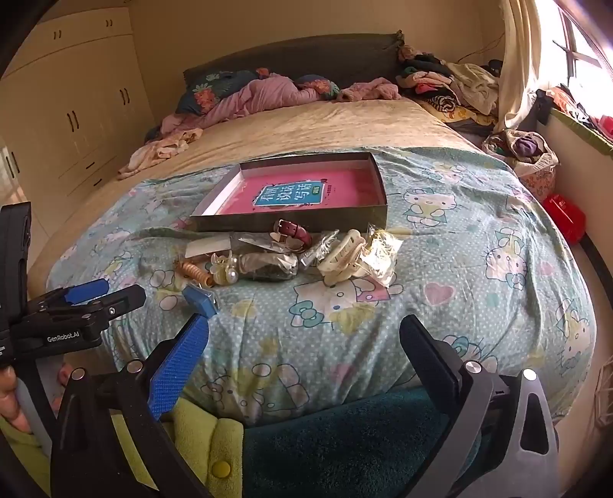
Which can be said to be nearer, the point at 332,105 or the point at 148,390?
the point at 148,390

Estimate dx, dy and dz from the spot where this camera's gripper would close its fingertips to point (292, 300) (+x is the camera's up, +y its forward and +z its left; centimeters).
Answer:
(-1.8, 13.2, 1.5)

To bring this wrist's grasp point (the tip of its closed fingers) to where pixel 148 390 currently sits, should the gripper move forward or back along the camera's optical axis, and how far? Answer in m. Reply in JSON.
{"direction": "back", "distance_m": 0.072}

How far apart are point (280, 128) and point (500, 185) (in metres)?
0.813

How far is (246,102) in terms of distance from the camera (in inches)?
53.52

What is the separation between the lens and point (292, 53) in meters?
1.518

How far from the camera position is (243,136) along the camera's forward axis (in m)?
0.886

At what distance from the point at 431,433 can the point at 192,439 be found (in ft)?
0.673

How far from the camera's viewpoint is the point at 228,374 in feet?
0.717

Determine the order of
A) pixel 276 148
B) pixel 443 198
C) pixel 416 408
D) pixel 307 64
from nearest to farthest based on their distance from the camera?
pixel 416 408
pixel 443 198
pixel 276 148
pixel 307 64

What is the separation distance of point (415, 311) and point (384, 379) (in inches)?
2.93

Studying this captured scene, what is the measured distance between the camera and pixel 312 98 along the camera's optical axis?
1365mm

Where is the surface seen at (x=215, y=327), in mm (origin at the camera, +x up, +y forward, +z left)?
(-87, 246, 101)

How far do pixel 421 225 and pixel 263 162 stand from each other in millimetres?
362

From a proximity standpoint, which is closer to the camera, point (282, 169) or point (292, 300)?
point (292, 300)

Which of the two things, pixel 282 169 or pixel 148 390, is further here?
pixel 282 169

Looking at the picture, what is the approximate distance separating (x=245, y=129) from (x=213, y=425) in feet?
3.785

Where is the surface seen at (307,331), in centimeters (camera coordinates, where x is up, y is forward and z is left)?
(-8.0, 22.8, -0.3)

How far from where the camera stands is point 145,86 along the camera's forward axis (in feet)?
6.043

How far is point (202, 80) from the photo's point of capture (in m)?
1.205

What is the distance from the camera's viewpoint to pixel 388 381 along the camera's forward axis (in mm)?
188

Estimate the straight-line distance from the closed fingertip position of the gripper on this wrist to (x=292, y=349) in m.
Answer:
0.108

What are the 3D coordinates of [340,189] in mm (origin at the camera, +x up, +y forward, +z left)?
(109, 403, -63)

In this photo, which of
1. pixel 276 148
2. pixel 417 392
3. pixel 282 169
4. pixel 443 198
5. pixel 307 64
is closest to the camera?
pixel 417 392

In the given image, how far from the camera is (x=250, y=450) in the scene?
5.63 inches

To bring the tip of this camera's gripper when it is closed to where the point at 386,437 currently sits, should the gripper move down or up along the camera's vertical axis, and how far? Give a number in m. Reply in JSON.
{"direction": "down", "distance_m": 0.099}

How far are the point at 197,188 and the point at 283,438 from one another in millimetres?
548
